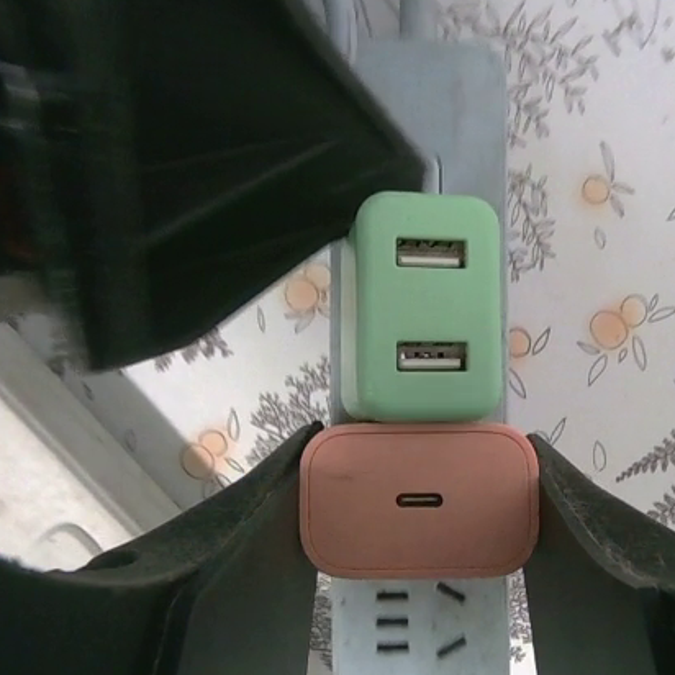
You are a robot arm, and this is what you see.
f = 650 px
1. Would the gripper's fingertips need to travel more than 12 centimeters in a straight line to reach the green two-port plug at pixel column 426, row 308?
No
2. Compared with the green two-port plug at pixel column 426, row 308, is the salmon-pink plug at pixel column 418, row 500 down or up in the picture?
Down
